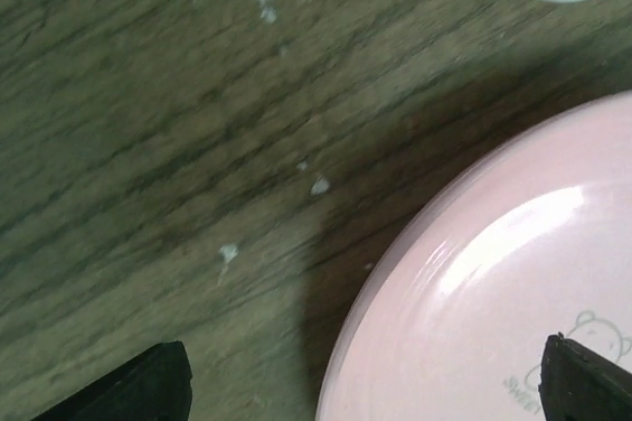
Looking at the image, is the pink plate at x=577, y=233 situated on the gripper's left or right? Right
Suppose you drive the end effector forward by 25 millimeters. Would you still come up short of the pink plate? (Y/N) Y
